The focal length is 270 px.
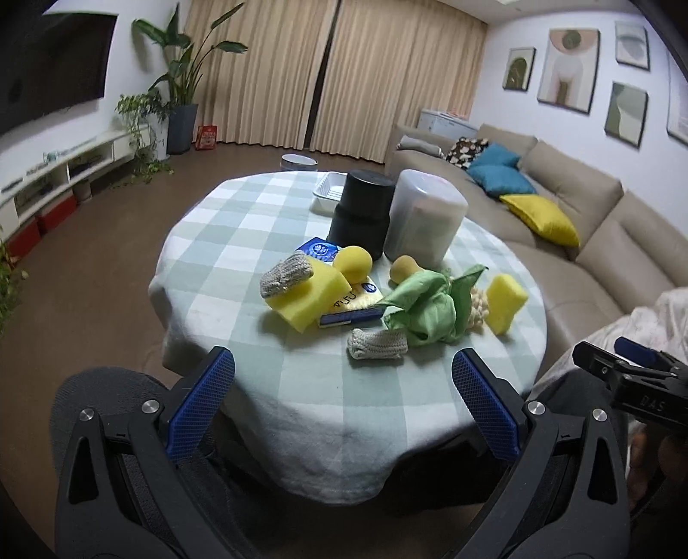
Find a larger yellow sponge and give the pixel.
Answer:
[308,295]

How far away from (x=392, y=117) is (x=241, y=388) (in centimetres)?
317.0

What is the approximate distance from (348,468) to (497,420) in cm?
16.2

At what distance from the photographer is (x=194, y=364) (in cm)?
23.7

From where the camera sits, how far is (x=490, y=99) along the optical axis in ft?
6.650

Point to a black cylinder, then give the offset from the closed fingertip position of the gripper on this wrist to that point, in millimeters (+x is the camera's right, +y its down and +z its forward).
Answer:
(363, 213), offset (29, -115, 211)

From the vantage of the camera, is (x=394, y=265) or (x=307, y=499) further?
(x=394, y=265)

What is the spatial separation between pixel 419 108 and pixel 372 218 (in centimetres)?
301.1

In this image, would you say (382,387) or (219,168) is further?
(219,168)

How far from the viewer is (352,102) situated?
2.539 metres

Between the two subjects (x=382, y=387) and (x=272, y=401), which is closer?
(x=272, y=401)

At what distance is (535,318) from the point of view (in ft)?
1.150

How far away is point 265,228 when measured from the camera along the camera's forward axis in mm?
403

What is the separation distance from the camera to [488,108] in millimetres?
2085

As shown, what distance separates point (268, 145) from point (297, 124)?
43.4 centimetres

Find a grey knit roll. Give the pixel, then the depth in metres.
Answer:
(286, 275), 0.234 metres

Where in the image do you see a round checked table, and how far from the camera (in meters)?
(258, 241), 0.370 meters

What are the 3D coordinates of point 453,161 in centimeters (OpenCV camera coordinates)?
(96.6, -98.5, 201.5)

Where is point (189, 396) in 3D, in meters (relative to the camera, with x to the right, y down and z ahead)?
(-0.051, 0.041, 0.072)

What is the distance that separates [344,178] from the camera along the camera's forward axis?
0.622 m

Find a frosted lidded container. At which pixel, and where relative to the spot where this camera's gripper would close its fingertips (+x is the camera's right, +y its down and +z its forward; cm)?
(424, 222), offset (11.2, -10.6, 21.5)

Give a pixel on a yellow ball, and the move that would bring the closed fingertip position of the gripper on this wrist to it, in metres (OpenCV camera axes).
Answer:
[354,263], offset (0.013, -0.046, 0.138)

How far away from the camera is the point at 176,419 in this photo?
0.059 metres
